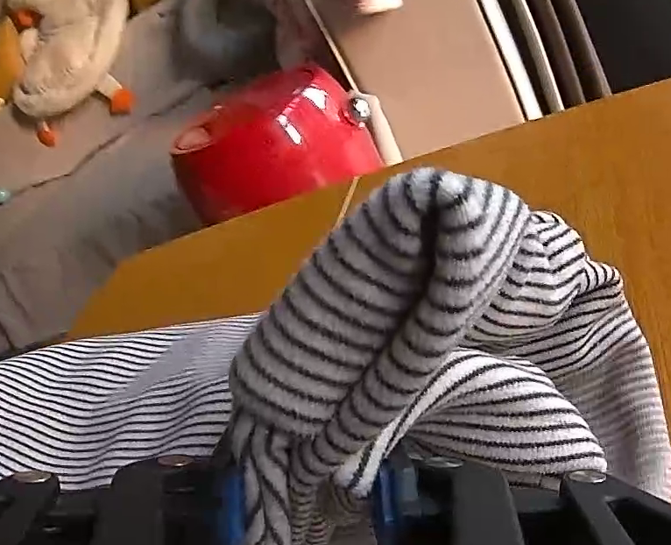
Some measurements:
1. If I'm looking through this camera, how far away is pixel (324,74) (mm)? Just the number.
805
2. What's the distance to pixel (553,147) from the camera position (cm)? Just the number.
42.2
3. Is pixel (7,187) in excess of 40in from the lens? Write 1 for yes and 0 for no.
1
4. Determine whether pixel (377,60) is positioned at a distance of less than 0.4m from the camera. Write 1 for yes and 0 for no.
0
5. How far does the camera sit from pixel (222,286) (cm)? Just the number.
48.8
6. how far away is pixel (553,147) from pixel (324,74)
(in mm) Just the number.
446
